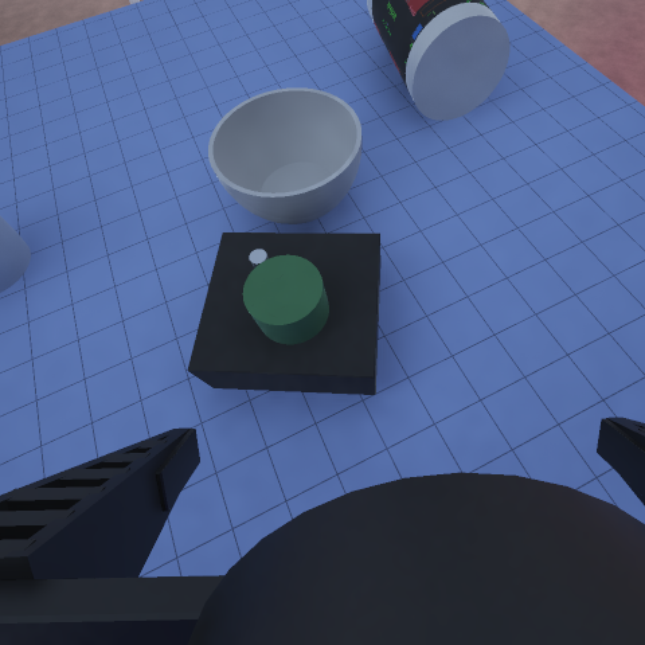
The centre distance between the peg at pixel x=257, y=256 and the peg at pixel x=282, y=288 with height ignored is 1.2 inches.
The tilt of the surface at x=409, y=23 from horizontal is 53 degrees.
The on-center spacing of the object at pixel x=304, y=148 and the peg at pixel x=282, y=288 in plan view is 4.1 inches.
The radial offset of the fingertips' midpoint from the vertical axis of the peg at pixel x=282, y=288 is 3.2 inches.
